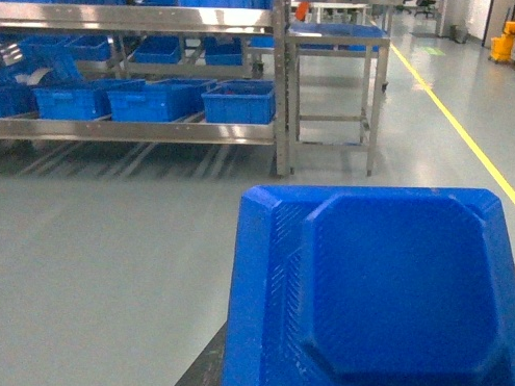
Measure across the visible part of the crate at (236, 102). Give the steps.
Actual size ≈ 35.8 cm
Edge pixels: (205, 102), (274, 102)
Apparent size = 274 - 205 = 69 px
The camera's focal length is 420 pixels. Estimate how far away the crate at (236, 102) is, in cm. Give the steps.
Distance = focal length × actual size / apparent size = 420 × 35.8 / 69 = 217.9 cm
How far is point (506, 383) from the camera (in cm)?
6.3
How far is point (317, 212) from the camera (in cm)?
6.4
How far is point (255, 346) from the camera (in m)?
0.062
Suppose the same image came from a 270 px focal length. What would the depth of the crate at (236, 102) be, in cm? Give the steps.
Distance = focal length × actual size / apparent size = 270 × 35.8 / 69 = 140.1 cm
